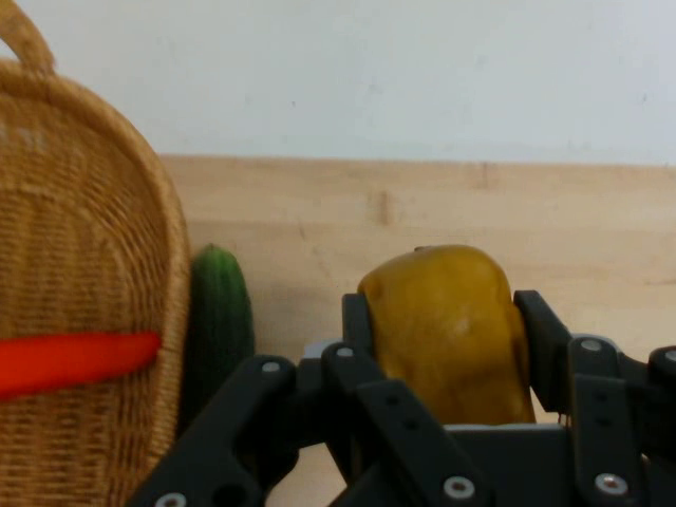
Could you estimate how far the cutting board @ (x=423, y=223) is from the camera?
It's 39.0 cm away.

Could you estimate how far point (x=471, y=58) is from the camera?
It's 44.0 cm away.

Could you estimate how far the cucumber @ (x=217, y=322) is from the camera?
It's 32.3 cm away.

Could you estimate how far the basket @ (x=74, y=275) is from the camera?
It's 36.4 cm away.

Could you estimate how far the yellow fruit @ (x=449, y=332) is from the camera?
It's 16.6 cm away.

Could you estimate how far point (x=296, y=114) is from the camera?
It's 43.4 cm away.

